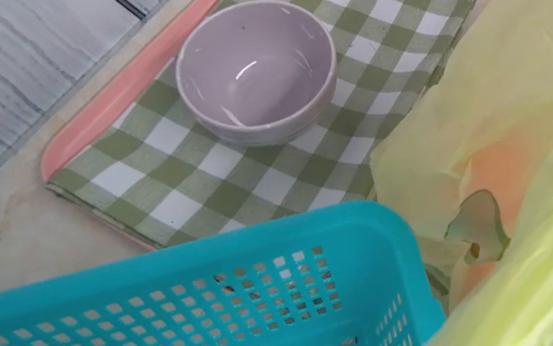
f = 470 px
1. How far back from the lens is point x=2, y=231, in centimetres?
I'd say 42.9 centimetres.
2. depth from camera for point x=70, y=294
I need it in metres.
It's roughly 0.284 metres from the lens.
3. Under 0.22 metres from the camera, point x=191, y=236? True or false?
False
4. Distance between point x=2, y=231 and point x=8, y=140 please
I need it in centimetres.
7.2 centimetres
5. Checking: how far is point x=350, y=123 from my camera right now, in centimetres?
I'd say 39.5 centimetres.
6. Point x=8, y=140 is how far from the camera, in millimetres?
462 millimetres, roughly.
